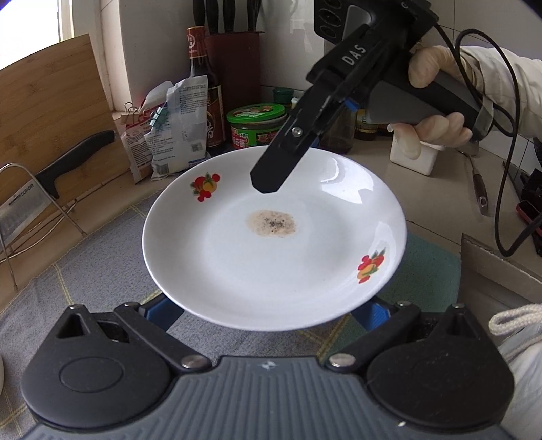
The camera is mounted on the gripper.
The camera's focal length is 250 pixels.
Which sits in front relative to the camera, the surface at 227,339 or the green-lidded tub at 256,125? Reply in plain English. The surface at 227,339 is in front.
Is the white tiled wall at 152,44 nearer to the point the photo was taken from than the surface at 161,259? no
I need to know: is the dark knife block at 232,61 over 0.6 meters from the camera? no
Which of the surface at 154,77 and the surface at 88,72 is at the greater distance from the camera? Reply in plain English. Looks like the surface at 154,77.
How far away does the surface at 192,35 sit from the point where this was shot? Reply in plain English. Somewhere near 0.316 meters.
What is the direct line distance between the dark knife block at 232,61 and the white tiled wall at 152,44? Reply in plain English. Somewhere around 0.162 meters.
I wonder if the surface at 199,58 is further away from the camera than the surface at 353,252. yes
